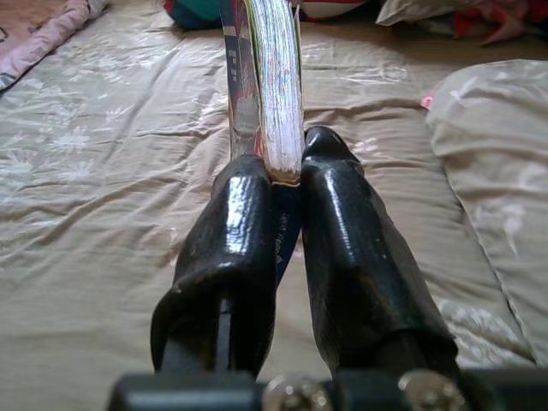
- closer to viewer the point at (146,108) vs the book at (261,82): The book at (261,82).
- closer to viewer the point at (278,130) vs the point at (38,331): The point at (278,130).
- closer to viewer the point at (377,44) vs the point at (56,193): The point at (56,193).
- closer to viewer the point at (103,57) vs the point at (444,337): The point at (444,337).
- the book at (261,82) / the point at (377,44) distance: 87.1 cm.
